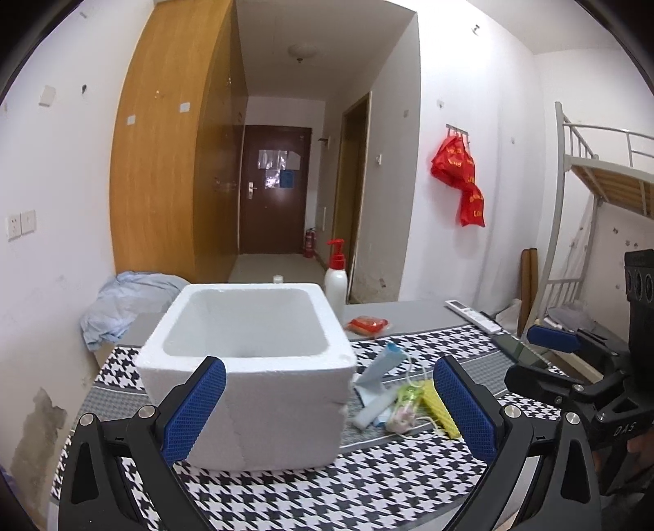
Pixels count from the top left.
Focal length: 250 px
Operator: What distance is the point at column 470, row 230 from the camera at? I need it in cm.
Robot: 158
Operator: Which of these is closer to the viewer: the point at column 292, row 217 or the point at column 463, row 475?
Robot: point at column 463, row 475
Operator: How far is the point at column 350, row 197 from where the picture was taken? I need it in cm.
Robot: 281
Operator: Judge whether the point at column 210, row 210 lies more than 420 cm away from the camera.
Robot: no
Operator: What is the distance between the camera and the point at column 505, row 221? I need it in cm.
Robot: 164
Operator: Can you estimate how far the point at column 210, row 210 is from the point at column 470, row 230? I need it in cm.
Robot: 192
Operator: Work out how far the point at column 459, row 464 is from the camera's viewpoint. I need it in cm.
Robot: 23
